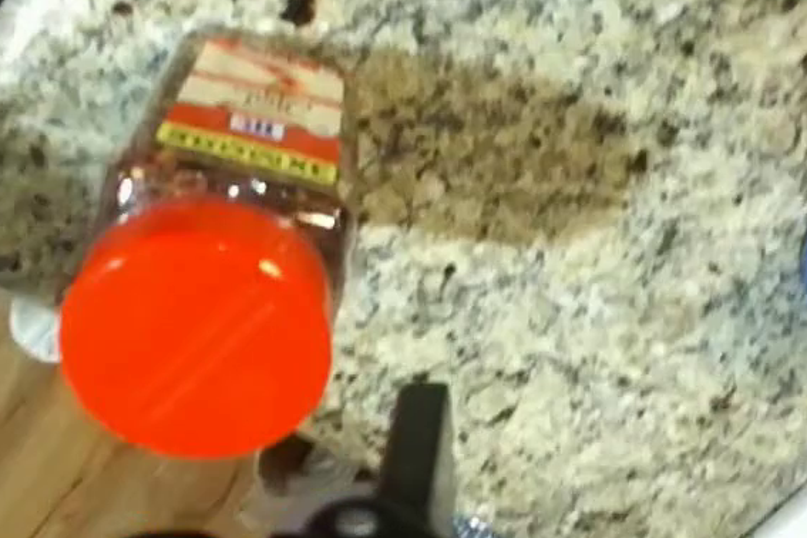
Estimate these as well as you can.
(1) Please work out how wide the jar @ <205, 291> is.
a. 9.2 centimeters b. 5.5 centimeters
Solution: b.
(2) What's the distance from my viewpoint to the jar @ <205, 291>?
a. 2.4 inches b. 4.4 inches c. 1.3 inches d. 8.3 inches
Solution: d.
